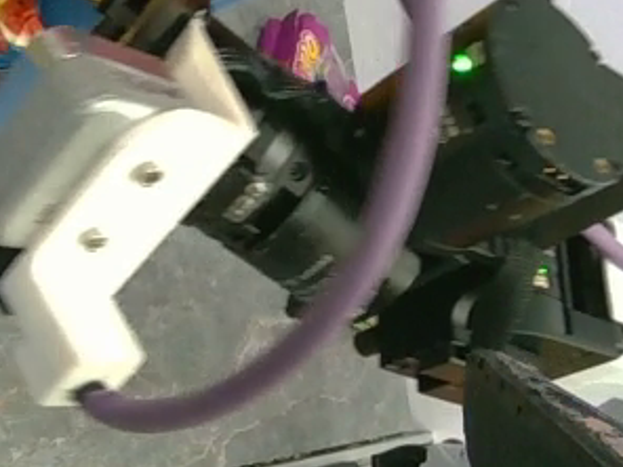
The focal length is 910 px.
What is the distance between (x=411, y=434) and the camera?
100.6 centimetres

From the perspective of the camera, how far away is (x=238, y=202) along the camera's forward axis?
10.25 inches

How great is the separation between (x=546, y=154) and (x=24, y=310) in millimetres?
131

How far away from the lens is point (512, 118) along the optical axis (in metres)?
0.229

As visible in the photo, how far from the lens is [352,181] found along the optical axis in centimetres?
27.0

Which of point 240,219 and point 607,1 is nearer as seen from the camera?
point 240,219

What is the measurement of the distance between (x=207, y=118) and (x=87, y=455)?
42.8 centimetres

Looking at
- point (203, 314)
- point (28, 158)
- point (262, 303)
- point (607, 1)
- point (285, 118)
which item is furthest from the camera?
point (607, 1)

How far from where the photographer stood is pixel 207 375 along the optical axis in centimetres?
69.4

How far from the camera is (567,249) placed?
1.104 ft

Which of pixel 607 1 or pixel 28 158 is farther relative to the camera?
pixel 607 1

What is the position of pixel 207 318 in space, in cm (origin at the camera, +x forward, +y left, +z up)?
(71.1, 8.4, -6.8)

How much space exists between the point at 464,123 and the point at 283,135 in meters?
0.052

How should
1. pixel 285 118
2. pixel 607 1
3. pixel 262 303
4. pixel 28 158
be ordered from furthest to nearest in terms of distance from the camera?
pixel 607 1 > pixel 262 303 > pixel 285 118 > pixel 28 158

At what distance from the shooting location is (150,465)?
24.18 inches

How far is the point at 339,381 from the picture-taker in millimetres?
886

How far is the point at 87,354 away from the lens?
0.586 feet

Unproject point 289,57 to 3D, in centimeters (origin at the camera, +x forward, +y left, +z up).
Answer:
(85.1, 2.4, 16.2)

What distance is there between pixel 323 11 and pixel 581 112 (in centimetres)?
84.5

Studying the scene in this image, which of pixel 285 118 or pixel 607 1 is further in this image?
pixel 607 1

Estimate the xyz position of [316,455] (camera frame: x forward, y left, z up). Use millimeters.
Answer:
(817, -2, -200)

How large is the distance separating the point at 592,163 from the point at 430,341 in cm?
9.1

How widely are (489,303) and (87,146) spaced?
6.59 inches
